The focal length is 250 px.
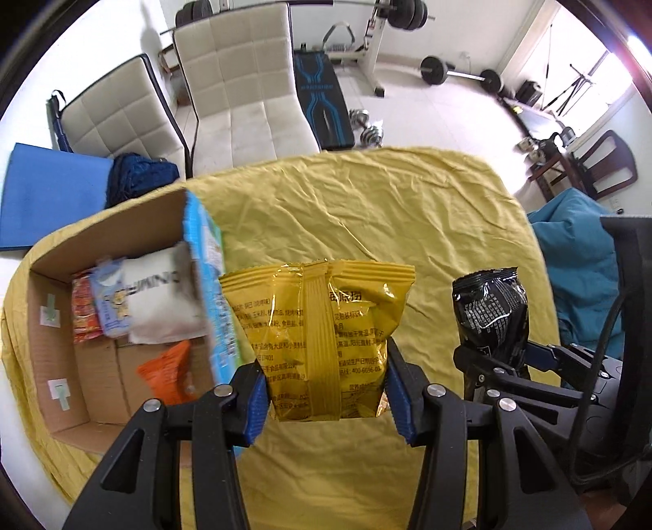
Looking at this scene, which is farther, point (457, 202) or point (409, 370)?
point (457, 202)

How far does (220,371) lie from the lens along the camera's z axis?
17.3 cm

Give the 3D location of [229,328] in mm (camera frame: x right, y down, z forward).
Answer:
(-102, 52, 243)

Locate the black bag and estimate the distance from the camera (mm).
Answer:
[491,310], 143 mm

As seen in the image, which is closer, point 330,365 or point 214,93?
point 330,365

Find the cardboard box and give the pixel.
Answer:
(53,351)

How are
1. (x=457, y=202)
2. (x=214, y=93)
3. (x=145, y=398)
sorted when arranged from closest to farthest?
1. (x=145, y=398)
2. (x=457, y=202)
3. (x=214, y=93)

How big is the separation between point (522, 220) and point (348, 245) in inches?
13.25

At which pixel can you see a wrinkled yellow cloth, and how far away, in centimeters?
(367, 212), 32.8 centimeters

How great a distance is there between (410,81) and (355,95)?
2.047 ft

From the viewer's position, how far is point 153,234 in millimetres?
244

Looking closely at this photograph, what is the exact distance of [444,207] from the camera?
13.26 inches

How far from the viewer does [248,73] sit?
0.636m

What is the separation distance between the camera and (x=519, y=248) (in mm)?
326

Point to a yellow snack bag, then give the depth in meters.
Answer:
(318,338), 0.089 meters

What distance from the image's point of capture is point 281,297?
0.094 meters

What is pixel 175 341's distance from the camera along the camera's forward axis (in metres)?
0.241

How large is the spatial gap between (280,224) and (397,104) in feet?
5.410

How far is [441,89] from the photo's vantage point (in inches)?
59.63

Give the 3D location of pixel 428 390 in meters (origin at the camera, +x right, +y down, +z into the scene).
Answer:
(0.034, 0.038, 0.074)

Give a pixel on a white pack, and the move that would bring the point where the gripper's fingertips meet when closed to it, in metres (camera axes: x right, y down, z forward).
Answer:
(163, 302), offset (-0.170, -0.010, 0.089)

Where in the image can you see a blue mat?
(49, 196)

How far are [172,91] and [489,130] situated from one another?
245.1 cm
